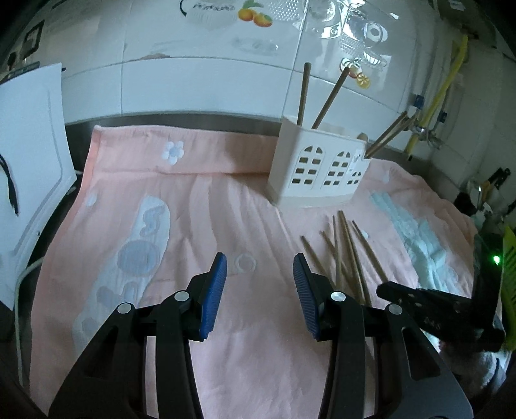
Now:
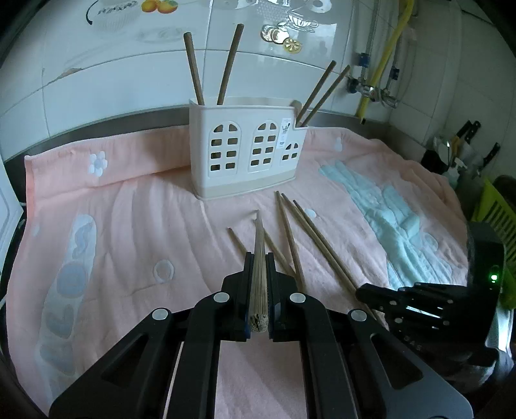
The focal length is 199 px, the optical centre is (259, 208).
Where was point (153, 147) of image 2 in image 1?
[234, 149]
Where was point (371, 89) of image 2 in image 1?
[422, 130]
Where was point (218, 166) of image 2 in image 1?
[299, 180]
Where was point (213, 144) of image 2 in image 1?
[300, 161]
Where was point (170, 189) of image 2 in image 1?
[246, 191]
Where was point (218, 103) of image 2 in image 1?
[313, 127]
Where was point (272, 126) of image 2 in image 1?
[347, 155]
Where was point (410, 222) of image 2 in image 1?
[438, 255]
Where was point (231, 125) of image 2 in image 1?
[318, 148]
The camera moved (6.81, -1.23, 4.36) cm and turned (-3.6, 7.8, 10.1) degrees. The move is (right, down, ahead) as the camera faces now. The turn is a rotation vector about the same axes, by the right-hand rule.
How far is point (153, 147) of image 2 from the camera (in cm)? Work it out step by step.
In image 1: (234, 149)
Lens distortion: too large to triangulate
Depth by eye ≈ 29.7 cm
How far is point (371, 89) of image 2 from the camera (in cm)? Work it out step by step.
In image 1: (422, 130)
Lens distortion: too large to triangulate
Depth by eye ≈ 37.1 cm
